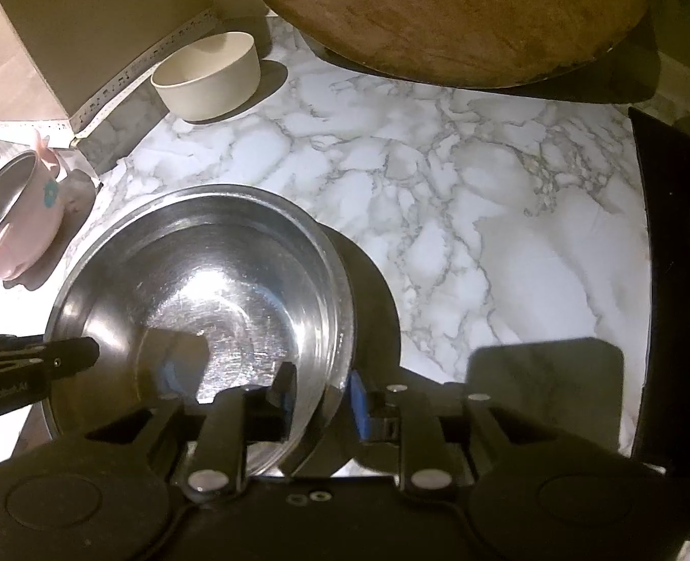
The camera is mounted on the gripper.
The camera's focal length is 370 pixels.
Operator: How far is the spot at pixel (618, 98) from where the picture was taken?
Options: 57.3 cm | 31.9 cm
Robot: 31.9 cm
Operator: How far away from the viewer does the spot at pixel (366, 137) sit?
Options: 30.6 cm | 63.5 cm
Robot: 30.6 cm
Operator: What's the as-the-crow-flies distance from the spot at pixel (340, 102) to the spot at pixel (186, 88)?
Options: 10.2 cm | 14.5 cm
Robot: 14.5 cm
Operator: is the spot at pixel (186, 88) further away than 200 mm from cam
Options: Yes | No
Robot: Yes
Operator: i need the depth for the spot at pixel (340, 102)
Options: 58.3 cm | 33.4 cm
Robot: 33.4 cm
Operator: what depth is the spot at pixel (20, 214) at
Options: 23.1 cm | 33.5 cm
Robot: 23.1 cm
